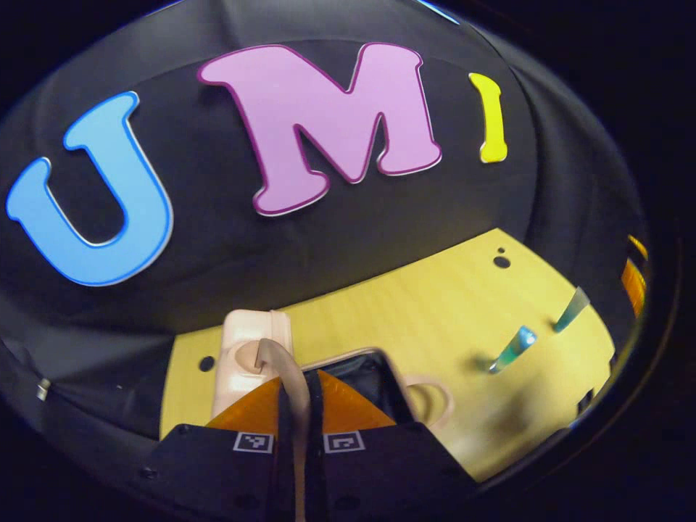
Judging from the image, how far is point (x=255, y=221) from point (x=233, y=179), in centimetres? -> 8.8 centimetres
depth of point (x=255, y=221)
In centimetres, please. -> 33.0 centimetres
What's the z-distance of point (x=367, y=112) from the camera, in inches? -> 10.1 inches
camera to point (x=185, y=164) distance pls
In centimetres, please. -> 21.0 centimetres
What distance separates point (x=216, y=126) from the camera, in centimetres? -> 19.4 centimetres
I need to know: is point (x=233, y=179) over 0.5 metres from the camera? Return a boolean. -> false
